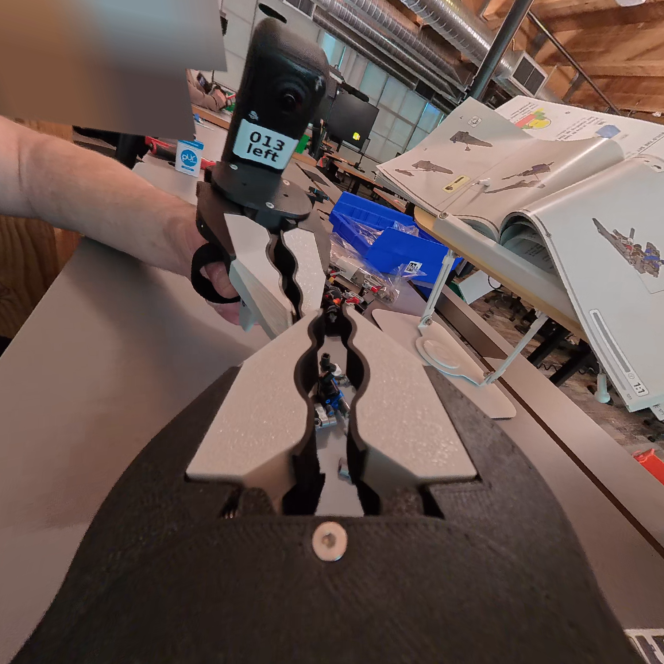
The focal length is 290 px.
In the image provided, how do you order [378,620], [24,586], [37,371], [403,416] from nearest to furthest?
[378,620]
[403,416]
[24,586]
[37,371]

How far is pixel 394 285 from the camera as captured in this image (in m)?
0.59

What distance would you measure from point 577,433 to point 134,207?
0.66 m

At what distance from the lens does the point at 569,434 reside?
437 mm

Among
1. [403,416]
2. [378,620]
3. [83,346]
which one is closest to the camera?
[378,620]

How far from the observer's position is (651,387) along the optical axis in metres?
0.24

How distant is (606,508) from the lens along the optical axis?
332 millimetres

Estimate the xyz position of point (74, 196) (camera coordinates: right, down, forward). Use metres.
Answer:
(-0.256, -0.135, 0.297)

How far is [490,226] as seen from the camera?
343 mm

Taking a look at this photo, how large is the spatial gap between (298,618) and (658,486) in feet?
2.08

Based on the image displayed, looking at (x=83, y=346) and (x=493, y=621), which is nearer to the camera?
(x=493, y=621)

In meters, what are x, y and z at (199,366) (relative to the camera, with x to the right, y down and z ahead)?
(-0.120, 0.031, 0.266)

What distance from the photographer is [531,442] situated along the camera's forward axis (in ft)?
1.24

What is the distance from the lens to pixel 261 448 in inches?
2.70

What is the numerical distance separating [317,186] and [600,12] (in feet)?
17.81

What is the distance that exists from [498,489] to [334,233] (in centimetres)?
71.1

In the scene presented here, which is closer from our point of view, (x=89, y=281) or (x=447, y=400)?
(x=447, y=400)

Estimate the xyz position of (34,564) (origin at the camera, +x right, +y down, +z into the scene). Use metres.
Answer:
(-0.139, 0.109, 0.136)

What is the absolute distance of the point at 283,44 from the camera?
0.514 feet

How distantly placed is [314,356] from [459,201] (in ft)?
1.26

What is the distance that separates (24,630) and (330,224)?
33.32 inches

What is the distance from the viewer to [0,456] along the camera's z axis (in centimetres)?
16.2

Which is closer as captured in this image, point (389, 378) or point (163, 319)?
point (389, 378)
